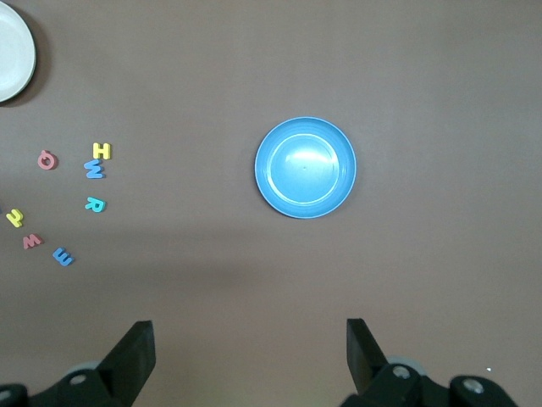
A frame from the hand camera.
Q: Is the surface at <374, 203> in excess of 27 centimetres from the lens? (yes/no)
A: Yes.
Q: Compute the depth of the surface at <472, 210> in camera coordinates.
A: About 66.9 centimetres.
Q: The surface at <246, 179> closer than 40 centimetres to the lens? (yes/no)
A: No.
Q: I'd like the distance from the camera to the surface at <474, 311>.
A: About 68.5 centimetres.
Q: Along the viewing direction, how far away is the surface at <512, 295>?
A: About 68.3 centimetres.
